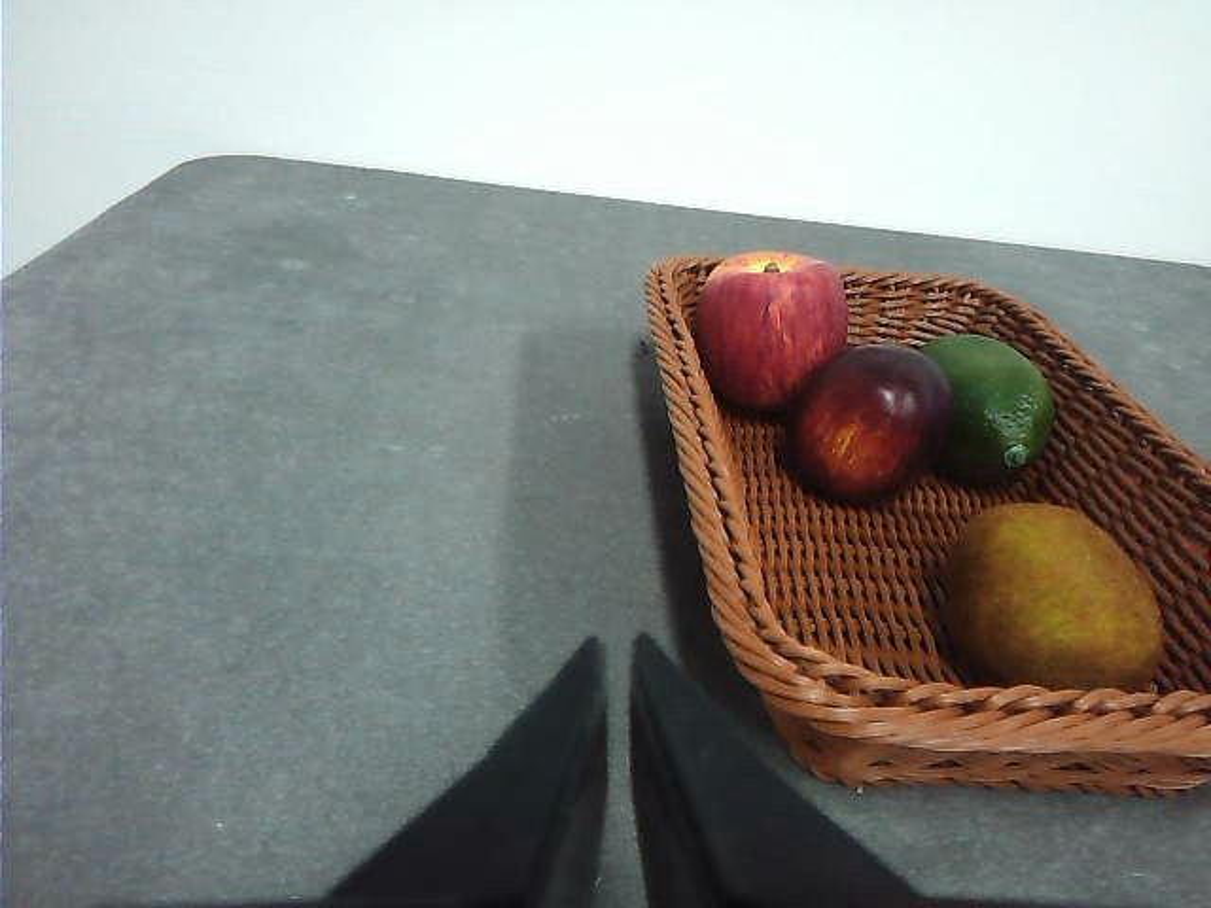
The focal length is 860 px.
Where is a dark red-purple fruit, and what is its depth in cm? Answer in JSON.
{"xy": [871, 419], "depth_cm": 32.4}
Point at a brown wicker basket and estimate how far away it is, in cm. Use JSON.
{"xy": [757, 625], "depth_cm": 21.2}
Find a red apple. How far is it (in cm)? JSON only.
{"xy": [772, 324], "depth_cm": 36.4}
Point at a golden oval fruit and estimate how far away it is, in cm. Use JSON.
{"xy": [1049, 598], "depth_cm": 25.1}
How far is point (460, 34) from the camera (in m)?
0.628
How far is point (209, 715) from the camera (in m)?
0.240
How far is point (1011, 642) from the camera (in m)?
0.253
